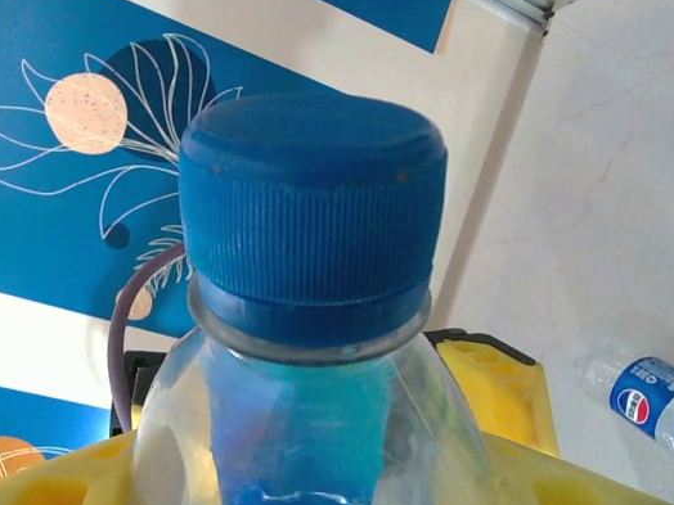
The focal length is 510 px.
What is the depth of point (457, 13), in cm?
76.4
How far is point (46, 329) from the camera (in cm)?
68.1
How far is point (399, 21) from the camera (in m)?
0.741
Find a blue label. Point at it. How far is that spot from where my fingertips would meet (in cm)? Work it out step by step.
Where the fingertips would meet: at (309, 455), depth ≈ 9.4 cm
Blue label: at (646, 387), depth ≈ 38.5 cm
Forward = object depth − fingertip depth = 38.5 − 9.4 = 29.1 cm
Right of the fingertips ≈ 26.3 cm
Down from the fingertips ≈ 5.3 cm
Straight-line distance = √(forward² + right² + down²) = √(29.1² + 26.3² + 5.3²) = 39.6 cm
